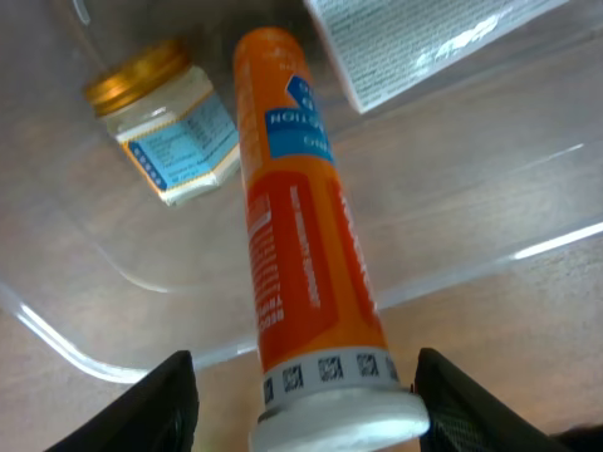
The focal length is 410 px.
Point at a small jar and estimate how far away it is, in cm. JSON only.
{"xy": [161, 112], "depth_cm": 13.3}
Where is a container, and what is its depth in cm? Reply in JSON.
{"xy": [538, 150], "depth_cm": 19.6}
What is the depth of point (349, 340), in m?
0.08
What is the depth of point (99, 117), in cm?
13.8
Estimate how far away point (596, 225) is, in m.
0.22
